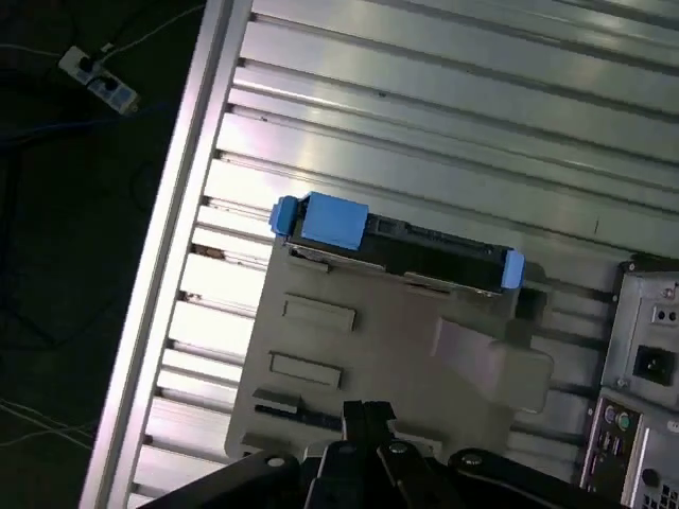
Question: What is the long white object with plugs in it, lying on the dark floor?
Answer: A power strip

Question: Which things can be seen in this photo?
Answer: There is a slotted metal table, a grey panel, a black and blue part, a black gripper, part of a computer case, a power strip and some cables.

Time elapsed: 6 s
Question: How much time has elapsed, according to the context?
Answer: 6 seconds have elapsed.

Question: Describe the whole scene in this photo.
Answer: A camera looks down on a slotted, silvery metal surface holding a flat grey panel with a black and blue part on it. A black gripper reaches in from the bottom edge, and part of a metal computer case with ports is at the right. The floor on the left is dark, with cables and a power strip.

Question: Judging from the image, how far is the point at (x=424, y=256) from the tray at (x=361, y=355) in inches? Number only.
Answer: 6.5

